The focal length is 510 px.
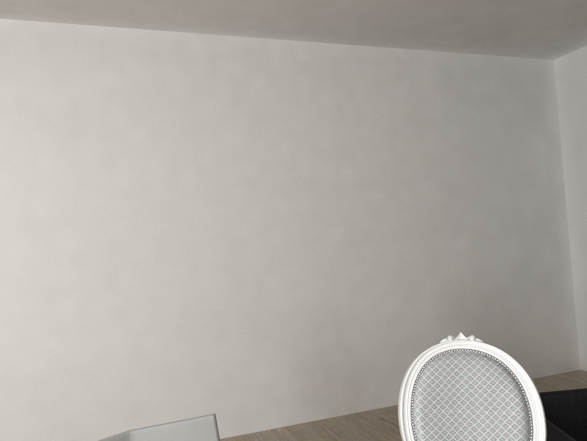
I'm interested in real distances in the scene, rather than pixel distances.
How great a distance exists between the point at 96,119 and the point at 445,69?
7.74 ft

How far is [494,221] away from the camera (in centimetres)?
366

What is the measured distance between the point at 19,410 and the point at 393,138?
2.70 meters

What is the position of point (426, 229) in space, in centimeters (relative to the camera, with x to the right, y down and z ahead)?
(91, 6, 347)

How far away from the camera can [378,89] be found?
11.2 ft

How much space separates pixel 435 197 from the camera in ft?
11.5

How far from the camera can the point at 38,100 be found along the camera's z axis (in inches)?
107

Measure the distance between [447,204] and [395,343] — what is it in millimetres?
1016

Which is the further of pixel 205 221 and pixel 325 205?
pixel 325 205

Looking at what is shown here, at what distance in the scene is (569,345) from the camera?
3.82 meters

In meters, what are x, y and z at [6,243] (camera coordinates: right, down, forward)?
(-1.48, 0.12, 2.63)

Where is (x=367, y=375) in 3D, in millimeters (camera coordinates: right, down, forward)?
(476, 990, 3258)

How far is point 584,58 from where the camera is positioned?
12.1ft

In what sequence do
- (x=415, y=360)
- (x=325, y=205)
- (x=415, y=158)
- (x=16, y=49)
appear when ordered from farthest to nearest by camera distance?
(x=415, y=158) → (x=325, y=205) → (x=16, y=49) → (x=415, y=360)

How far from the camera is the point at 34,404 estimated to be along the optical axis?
2.62 metres

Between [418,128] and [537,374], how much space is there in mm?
1997

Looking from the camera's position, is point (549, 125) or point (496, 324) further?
point (549, 125)

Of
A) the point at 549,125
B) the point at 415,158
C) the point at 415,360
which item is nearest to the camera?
the point at 415,360

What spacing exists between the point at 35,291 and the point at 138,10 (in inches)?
61.8

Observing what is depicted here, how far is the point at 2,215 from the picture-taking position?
2627 millimetres

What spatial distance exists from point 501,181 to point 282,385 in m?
2.13

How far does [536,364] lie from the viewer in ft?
12.2

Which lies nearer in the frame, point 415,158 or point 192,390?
point 192,390
